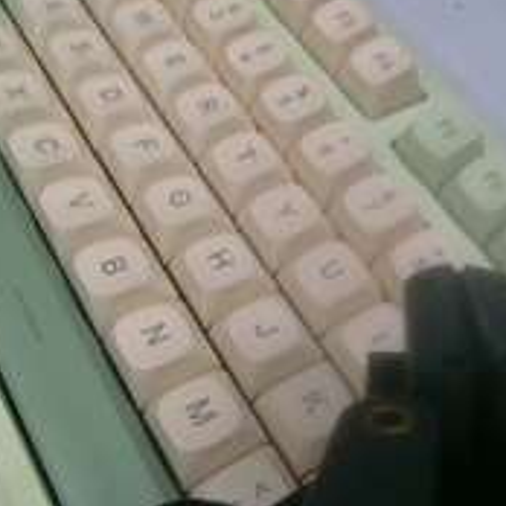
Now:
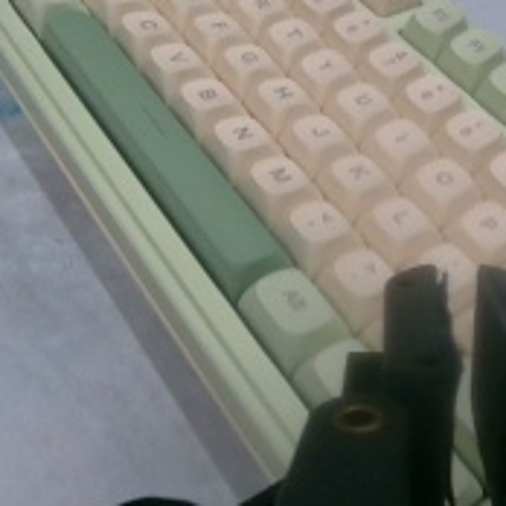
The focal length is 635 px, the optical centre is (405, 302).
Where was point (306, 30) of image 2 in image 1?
[264, 151]
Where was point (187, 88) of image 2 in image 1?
[85, 256]
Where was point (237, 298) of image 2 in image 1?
out of view
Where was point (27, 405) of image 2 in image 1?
out of view
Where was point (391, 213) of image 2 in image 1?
hidden
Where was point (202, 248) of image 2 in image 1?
out of view
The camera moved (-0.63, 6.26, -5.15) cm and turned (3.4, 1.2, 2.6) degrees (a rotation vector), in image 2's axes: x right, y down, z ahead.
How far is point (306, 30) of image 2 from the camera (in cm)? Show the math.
In image 1: (264, 151)
Lens distortion: small
Without the rotation = (264, 151) rotated by (-3.4, -1.2, -2.6) degrees = (246, 196)
Parallax in y = 196 - 30 = 166 px
Pixels from centre = 196 - 302 = -106 px
Depth = (focal length * move down - pixels from centre * move ahead) / parallax = (635 * 6.26 - (-106) * (-5.15)) / 166 = (3975.1 - 545.9) / 166 = 3429.2 / 166 = 20.7 cm
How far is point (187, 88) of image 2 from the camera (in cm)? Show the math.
In image 1: (85, 256)
Lens distortion: small
Without the rotation = (85, 256) rotated by (-3.4, -1.2, -2.6) degrees = (68, 308)
Parallax in y = 308 - 88 = 220 px
Pixels from centre = 308 - 302 = 6 px
Depth = (focal length * move down - pixels from centre * move ahead) / parallax = (635 * 6.26 - 6 * (-5.15)) / 220 = (3975.1 - (-30.9)) / 220 = 4006 / 220 = 18.2 cm
